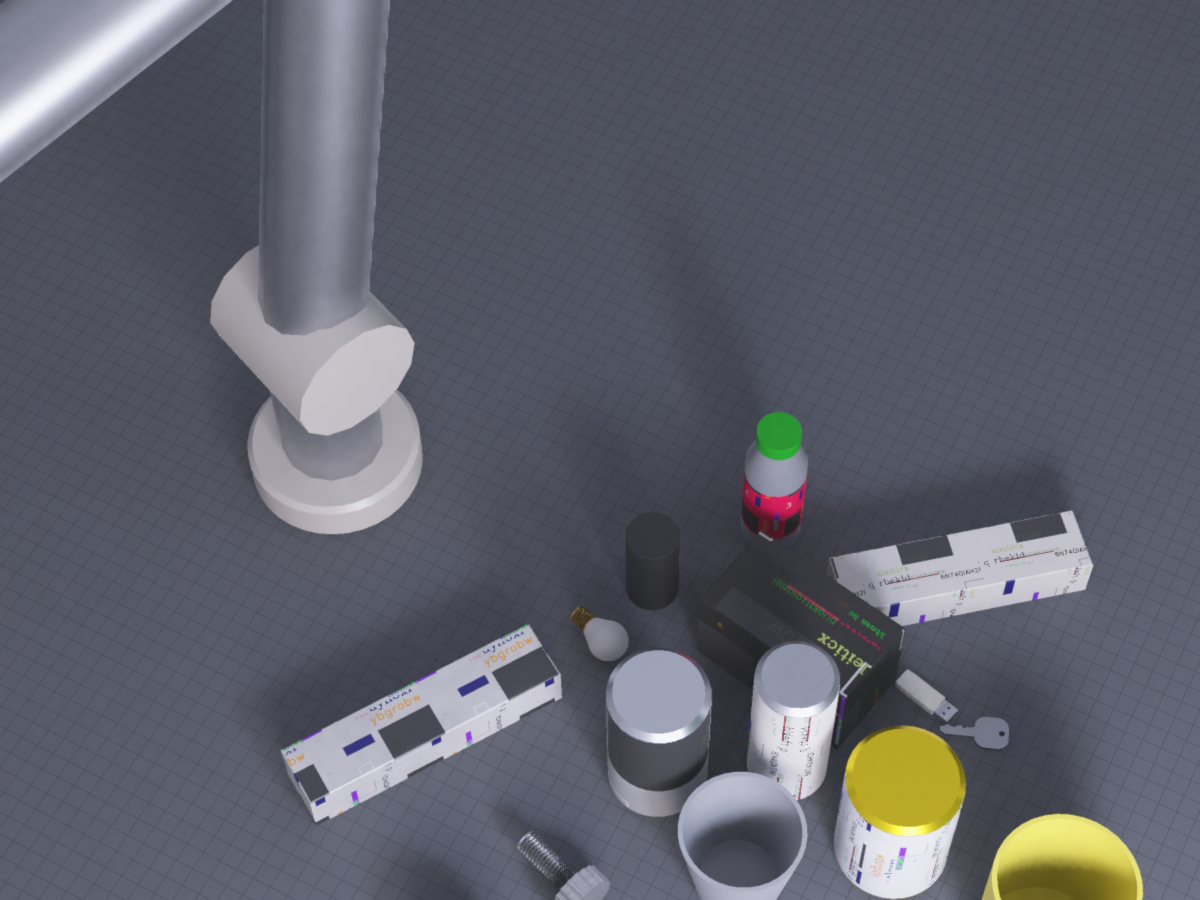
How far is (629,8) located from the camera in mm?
1963

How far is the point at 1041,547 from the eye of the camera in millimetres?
1647

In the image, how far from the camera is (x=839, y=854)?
1.55 metres

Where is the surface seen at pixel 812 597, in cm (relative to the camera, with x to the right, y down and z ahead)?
(14.0, 9.7, 158.4)

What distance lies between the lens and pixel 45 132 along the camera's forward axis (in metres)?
1.24

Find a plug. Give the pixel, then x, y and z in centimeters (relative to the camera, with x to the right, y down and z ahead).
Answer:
(926, 696), at (22.0, 16.6, 162.0)

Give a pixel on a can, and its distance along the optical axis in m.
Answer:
(898, 811), 1.465 m

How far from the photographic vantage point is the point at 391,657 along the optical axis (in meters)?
1.65

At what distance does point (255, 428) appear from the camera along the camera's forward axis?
170.8 centimetres

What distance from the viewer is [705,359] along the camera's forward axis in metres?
1.78

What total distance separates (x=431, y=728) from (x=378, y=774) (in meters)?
0.05

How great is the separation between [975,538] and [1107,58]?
0.49 m

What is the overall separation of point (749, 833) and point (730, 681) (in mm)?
118

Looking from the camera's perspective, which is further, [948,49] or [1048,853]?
[948,49]

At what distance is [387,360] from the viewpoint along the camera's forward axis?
1.58m

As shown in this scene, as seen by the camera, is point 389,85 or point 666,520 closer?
point 666,520

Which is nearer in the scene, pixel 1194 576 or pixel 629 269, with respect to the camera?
pixel 1194 576

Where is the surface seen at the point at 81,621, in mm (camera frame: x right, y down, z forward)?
(-360, 119, 1667)

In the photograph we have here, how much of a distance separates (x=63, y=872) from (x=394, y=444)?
0.37 metres
